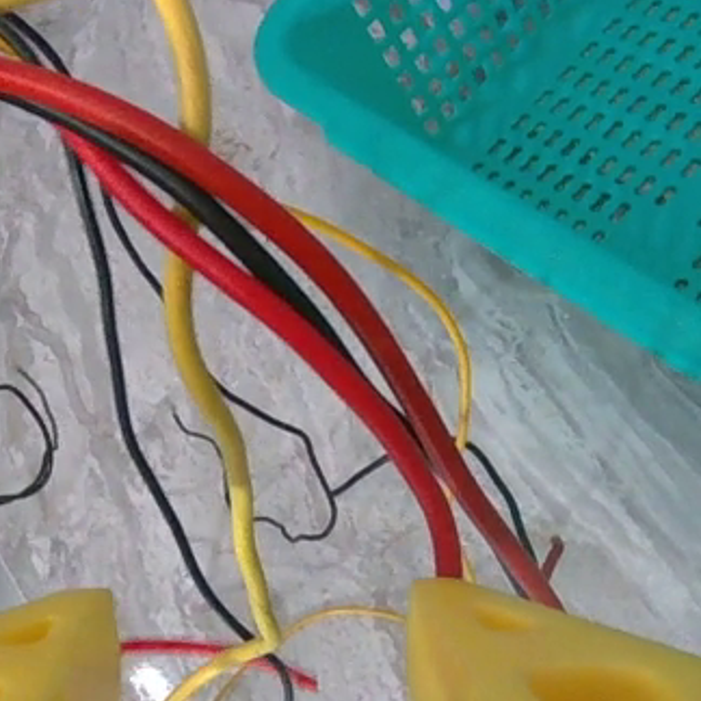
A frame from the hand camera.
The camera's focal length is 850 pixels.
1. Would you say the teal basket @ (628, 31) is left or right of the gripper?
Confirmed: right.
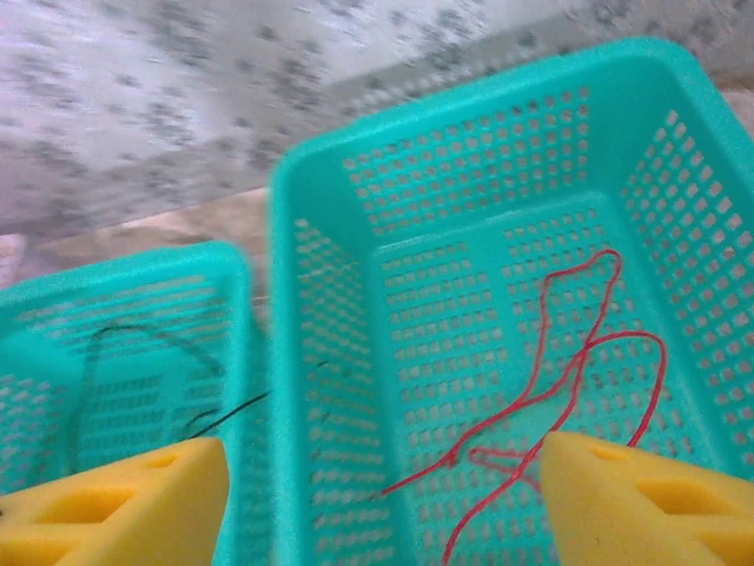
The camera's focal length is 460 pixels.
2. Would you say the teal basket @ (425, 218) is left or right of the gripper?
Confirmed: right.
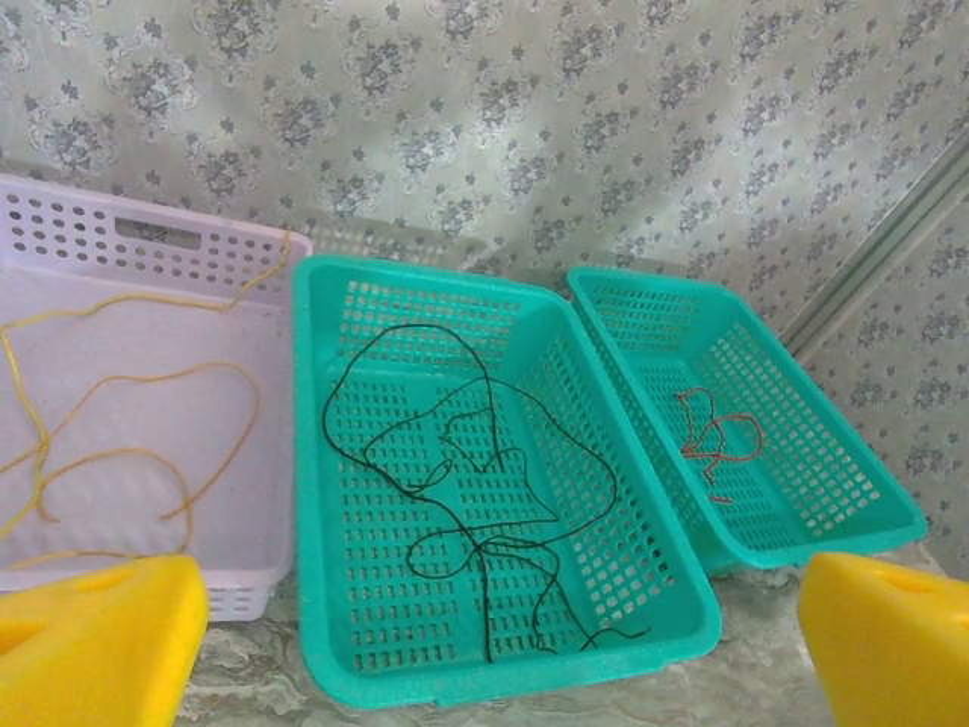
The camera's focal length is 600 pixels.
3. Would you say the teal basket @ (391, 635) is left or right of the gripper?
Confirmed: left.
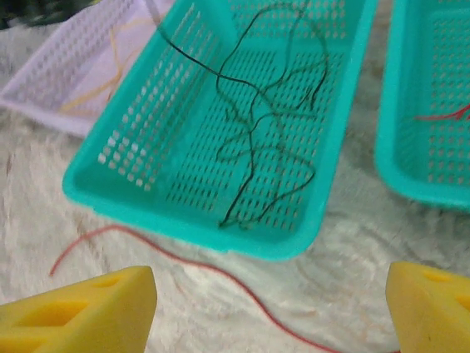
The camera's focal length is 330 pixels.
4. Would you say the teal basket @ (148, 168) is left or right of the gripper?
Confirmed: left.
